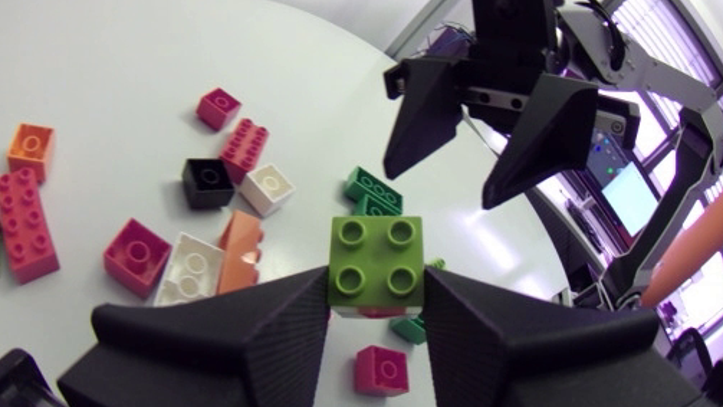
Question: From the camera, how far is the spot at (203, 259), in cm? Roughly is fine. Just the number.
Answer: 18

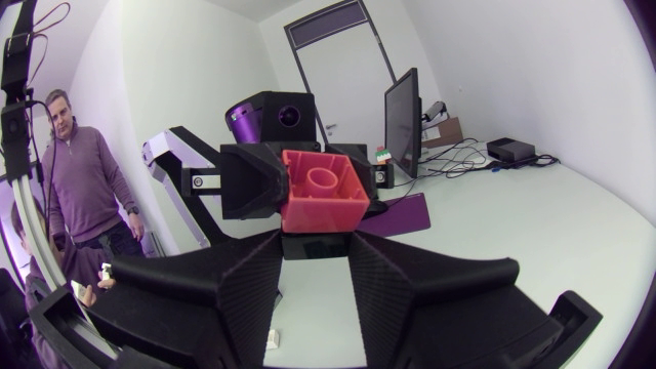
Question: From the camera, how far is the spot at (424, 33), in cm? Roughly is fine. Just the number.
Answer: 184

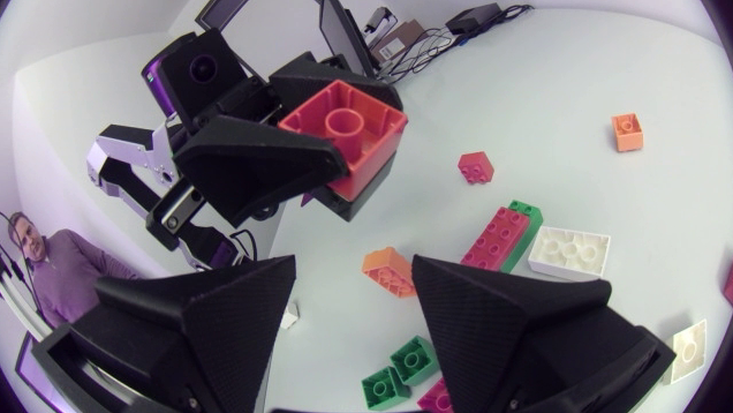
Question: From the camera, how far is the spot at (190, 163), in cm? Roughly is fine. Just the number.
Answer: 10

